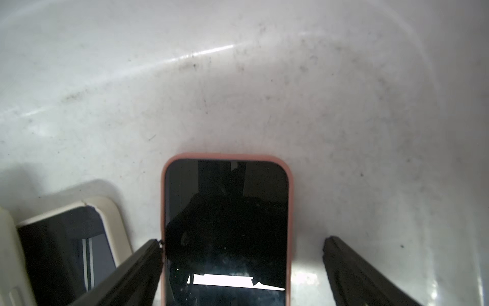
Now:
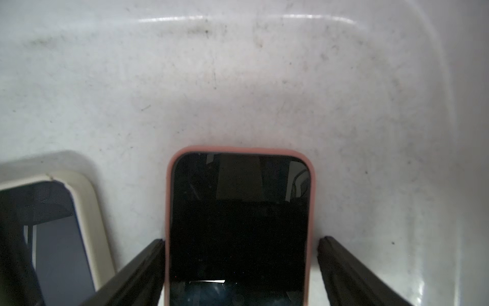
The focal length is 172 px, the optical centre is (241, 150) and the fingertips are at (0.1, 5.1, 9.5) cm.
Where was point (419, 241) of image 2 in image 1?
[430, 243]
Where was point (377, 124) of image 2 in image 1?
[367, 126]
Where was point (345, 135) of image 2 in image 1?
[334, 140]
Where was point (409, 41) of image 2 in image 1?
[387, 40]
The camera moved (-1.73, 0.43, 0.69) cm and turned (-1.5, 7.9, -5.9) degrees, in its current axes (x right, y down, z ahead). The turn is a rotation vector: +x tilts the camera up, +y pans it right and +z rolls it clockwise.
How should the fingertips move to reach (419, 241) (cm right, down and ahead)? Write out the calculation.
In image 1: (430, 243)
Lens distortion: small
Without the rotation = (430, 243) rotated by (1.5, -7.9, 5.9) degrees = (374, 242)
Parallax in x = 374 - 419 = -45 px
Pixels from centre = 374 - 241 = 133 px
Depth = (focal length × move right - pixels from centre × move ahead) / parallax = (172 × (-1.73) - 133 × 0.69) / (-45) = (-297.56 - 91.77) / (-45) = -389.33 / (-45) = 8.7 cm
Right of the camera ≈ 9.0 cm
Down from the camera ≈ 4.3 cm
From the fingertips = (right, down, depth) - fingertips = (9.0, 4.3, 8.7) - (0.1, 5.1, 9.5) = (8.9, -0.8, -0.8) cm
Is that point where the fingertips would close? no
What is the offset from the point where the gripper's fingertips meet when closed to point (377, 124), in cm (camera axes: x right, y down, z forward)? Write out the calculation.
In image 1: (367, 126)
Lens distortion: small
Without the rotation = (367, 126) rotated by (1.5, -7.9, 5.9) degrees = (336, 134)
Parallax in x = 336 - 377 = -41 px
Pixels from centre = 336 - 241 = 95 px
Depth = (focal length × move right - pixels from centre × move ahead) / parallax = (172 × (-1.73) - 95 × 0.69) / (-41) = (-297.56 - 65.55) / (-41) = -363.11 / (-41) = 8.9 cm
Right of the camera = (x - centre x) × depth / focal length = (377 - 241) × 8.9 / 172 = 7.0 cm
Down from the camera = (y - centre y) × depth / focal length = (124 - 150) × 8.9 / 172 = -1.3 cm
From the fingertips = (right, down, depth) - fingertips = (7.0, -1.3, 8.9) - (0.1, 5.1, 9.5) = (6.9, -6.4, -0.6) cm
Is that point where the fingertips would close? no
